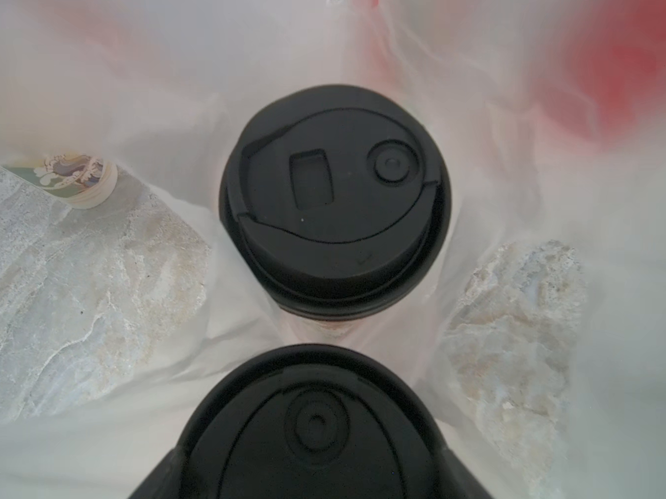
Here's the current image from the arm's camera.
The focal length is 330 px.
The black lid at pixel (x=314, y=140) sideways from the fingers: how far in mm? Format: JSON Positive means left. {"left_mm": 3}
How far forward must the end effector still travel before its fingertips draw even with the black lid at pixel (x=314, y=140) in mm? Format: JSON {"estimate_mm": 70}
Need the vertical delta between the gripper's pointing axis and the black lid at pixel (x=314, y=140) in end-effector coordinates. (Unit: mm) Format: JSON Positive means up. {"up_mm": 75}
